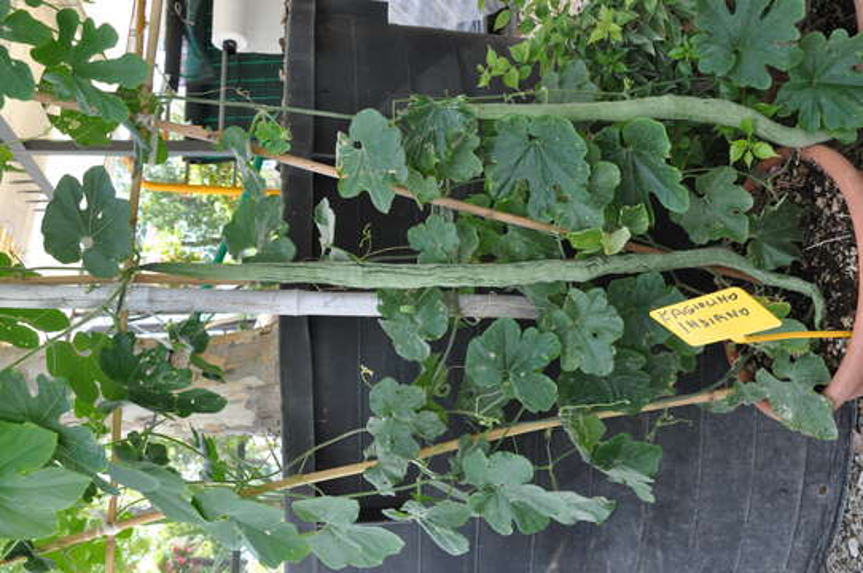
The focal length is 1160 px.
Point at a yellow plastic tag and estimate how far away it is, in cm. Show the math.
Location: (715, 317)
Endpoints: (653, 319), (780, 320)
Apparent span = √((780 − 653)² + (320 − 319)²) = 127 px
Physical span ≈ 17.0 cm
Distance = focal length × physical span / apparent span = 1160 × 17.0 / 127 = 155.3 cm
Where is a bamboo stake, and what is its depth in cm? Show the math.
Location: (398, 190)
Endpoints: (42, 94), (755, 279)
Apparent span = √((755 − 42)² + (279 − 94)²) = 737 px
Physical span ≈ 104.4 cm
Distance = focal length × physical span / apparent span = 1160 × 104.4 / 737 = 164.3 cm
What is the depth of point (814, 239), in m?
1.77
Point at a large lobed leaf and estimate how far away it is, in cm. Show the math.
Location: (523, 495)
Endpoints: (465, 476), (602, 521)
Apparent span = √((602 − 465)² + (521 − 476)²) = 144 px
Physical span ≈ 19.1 cm
Distance = focal length × physical span / apparent span = 1160 × 19.1 / 144 = 153.9 cm
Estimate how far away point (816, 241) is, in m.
1.77
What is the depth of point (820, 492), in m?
1.87
